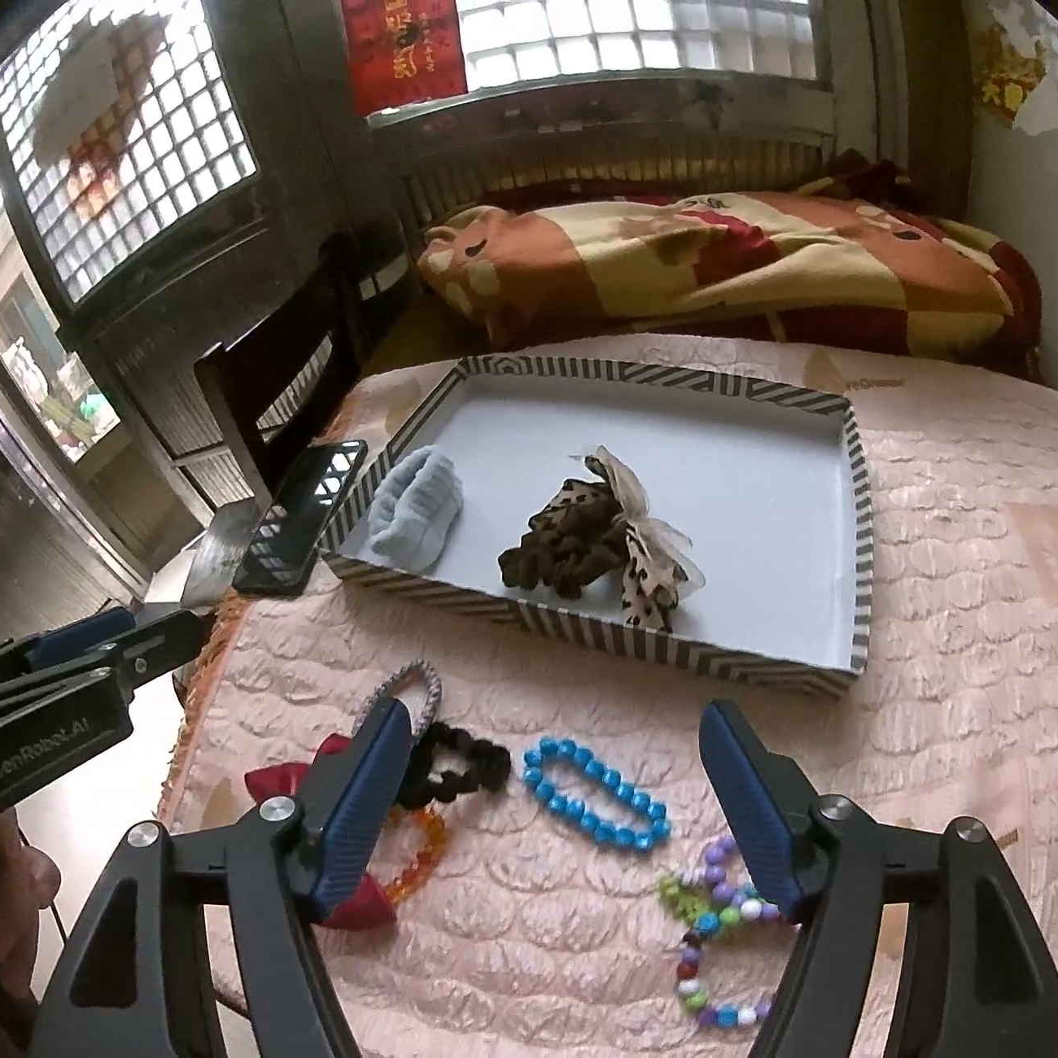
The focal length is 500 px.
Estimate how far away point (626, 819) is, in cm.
21.2
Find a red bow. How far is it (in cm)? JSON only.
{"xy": [279, 778], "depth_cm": 22.1}
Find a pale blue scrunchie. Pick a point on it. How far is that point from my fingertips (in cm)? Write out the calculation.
Where the fingertips would meet: at (552, 713), depth ≈ 12.9 cm
Pale blue scrunchie: at (417, 509), depth ≈ 30.1 cm
Ahead = object depth - fingertip depth = 30.1 - 12.9 = 17.2 cm
Right of the fingertips ≈ -8.2 cm
Down from the fingertips ≈ -7.7 cm
Distance = sqrt(ahead^2 + right^2 + down^2) = sqrt(17.2^2 + (-8.2)^2 + (-7.7)^2) = 20.6 cm
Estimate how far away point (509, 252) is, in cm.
37.9
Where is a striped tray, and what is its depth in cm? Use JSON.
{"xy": [607, 636], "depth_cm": 24.4}
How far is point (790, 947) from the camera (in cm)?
15.8
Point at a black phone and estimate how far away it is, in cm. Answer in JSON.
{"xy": [303, 518], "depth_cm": 36.5}
